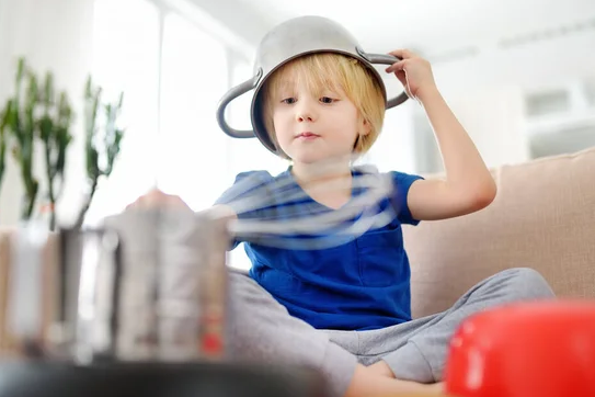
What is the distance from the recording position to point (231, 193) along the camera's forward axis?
971mm

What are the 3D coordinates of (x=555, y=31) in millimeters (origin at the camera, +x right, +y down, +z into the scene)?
(1607, -1043, 3956)

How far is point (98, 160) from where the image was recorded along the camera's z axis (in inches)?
65.1

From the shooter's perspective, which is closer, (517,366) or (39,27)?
(517,366)

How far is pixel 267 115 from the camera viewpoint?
106 centimetres

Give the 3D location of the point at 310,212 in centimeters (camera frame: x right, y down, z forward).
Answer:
(2, 2, 98)

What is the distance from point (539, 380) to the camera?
39 cm

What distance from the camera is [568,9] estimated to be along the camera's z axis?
375cm

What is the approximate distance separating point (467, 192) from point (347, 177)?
211 millimetres

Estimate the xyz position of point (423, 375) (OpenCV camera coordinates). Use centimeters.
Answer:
(14, 20, 70)

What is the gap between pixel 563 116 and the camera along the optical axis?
3840mm

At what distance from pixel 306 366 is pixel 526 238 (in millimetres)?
769

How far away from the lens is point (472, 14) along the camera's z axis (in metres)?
3.81

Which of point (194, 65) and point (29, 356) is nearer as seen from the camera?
point (29, 356)

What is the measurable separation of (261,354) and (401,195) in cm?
46

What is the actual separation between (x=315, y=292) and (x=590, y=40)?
3.68 m

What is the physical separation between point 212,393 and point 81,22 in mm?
2208

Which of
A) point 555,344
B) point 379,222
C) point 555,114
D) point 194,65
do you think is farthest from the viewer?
point 555,114

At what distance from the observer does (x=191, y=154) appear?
3.04 metres

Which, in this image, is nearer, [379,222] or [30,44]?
[379,222]

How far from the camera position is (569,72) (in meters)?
3.98

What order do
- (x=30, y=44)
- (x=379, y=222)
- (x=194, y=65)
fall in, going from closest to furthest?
(x=379, y=222), (x=30, y=44), (x=194, y=65)

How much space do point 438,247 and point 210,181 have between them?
2.17m
